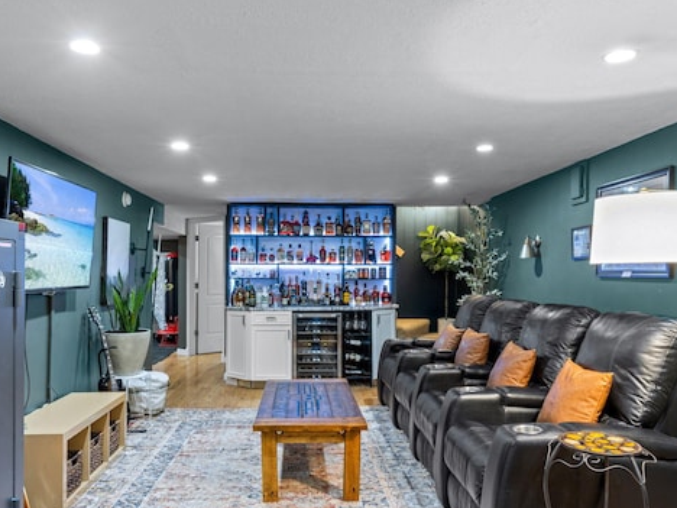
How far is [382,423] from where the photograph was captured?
452 centimetres

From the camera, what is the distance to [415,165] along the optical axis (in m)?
4.45

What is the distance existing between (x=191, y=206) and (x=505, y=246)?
13.1ft

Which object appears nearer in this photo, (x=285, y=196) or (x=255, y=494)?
(x=255, y=494)

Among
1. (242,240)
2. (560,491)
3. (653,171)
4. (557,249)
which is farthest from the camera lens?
(242,240)

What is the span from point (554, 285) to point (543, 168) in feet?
3.41

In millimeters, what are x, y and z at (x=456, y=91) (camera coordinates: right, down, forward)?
(587, -809, 2663)

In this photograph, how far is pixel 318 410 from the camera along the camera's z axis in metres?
3.21

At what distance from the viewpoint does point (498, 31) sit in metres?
2.01

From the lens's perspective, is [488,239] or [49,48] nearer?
[49,48]

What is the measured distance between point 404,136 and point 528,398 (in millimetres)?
1802

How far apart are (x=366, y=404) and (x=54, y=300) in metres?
3.02

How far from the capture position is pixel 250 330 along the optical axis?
5.90m

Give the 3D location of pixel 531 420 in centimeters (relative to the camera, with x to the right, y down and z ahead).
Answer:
(108, 93, 293)

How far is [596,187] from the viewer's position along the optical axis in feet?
13.4

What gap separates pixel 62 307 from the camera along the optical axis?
12.9ft

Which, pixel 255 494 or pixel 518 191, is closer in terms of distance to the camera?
pixel 255 494

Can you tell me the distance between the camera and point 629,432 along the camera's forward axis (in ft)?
7.17

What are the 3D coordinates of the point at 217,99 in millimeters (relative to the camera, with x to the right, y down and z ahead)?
(-631, -803, 2719)

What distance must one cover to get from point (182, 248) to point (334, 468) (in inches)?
214

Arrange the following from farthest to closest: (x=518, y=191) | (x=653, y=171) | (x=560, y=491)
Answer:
1. (x=518, y=191)
2. (x=653, y=171)
3. (x=560, y=491)

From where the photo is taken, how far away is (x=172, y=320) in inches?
454

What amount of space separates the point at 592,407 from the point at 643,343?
0.38 meters
